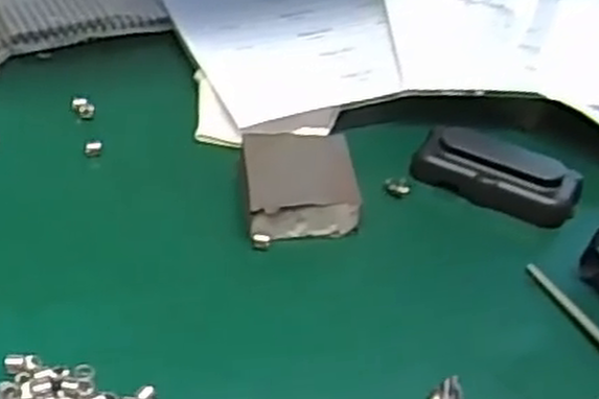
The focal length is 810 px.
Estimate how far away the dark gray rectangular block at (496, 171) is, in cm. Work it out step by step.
Edges: (420, 145), (577, 203)
Real size ≈ 11.0 cm
Size in pixels = √((577 − 420)² + (203 − 145)²) = 167 px
Depth = focal length × real size ÷ size in pixels = 810 × 11.0 ÷ 167 = 53.4 cm
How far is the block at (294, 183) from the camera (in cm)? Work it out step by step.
Edges: (246, 189), (359, 190)
Real size ≈ 7.2 cm
Size in pixels = √((359 − 246)² + (190 − 189)²) = 113 px
Depth = focal length × real size ÷ size in pixels = 810 × 7.2 ÷ 113 = 51.6 cm
